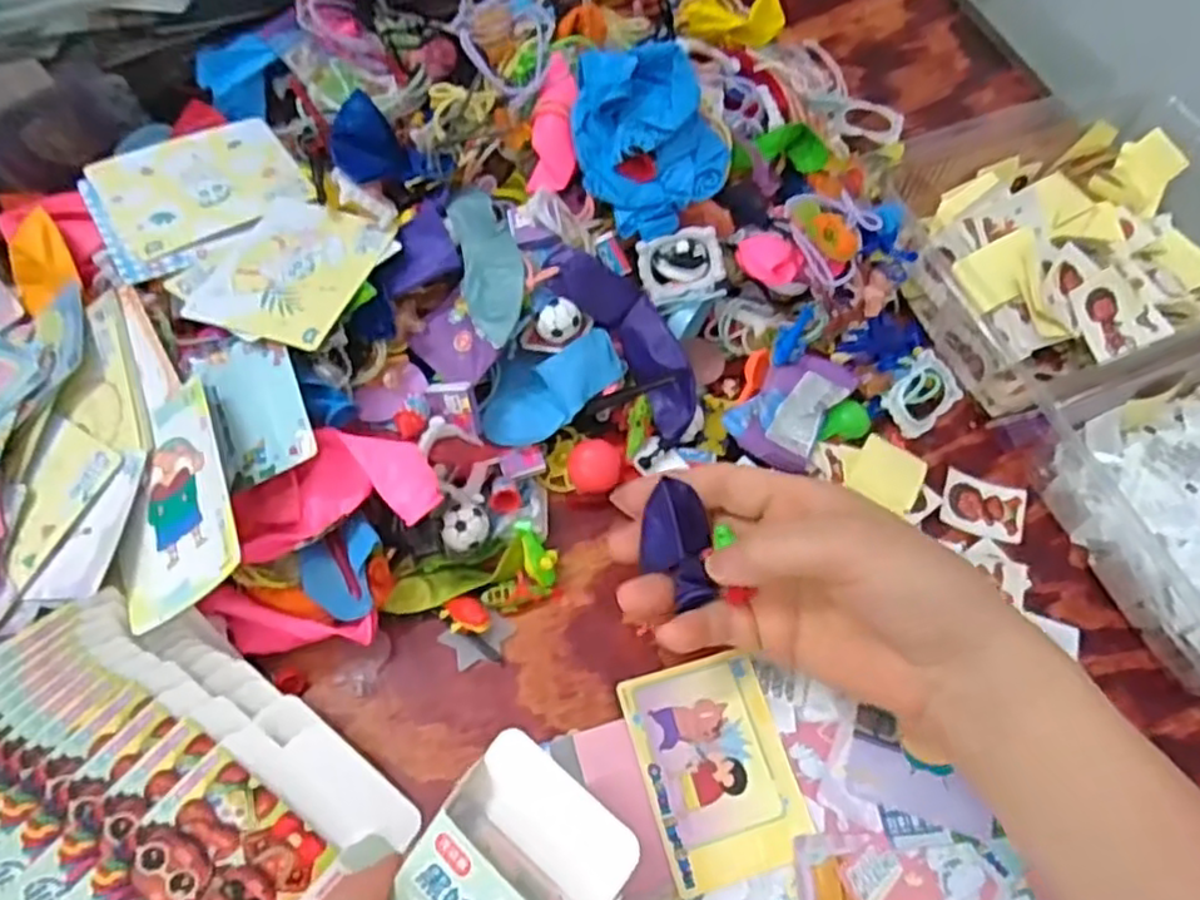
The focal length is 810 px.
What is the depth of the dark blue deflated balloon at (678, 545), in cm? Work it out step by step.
Opposite edges: (666, 476), (681, 613)
Actual size ≈ 5.7 cm
Apparent size = sqrt((681 - 666)^2 + (613 - 476)^2) = 138 px
Depth = focal length * actual size / apparent size = 810 * 5.7 / 138 = 33.5 cm
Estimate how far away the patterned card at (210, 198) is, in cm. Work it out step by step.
Opposite edges: (108, 218), (286, 148)
Actual size ≈ 9.2 cm
Apparent size = sqrt((286 - 108)^2 + (218 - 148)^2) = 191 px
Depth = focal length * actual size / apparent size = 810 * 9.2 / 191 = 39.0 cm
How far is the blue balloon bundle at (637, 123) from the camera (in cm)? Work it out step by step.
Opposite edges: (648, 42), (648, 240)
Actual size ≈ 9.9 cm
Apparent size = 240 - 42 = 198 px
Depth = focal length * actual size / apparent size = 810 * 9.9 / 198 = 40.5 cm
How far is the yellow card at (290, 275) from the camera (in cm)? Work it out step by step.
Opposite edges: (182, 315), (396, 226)
Actual size ≈ 10.4 cm
Apparent size = sqrt((396 - 182)^2 + (315 - 226)^2) = 232 px
Depth = focal length * actual size / apparent size = 810 * 10.4 / 232 = 36.3 cm
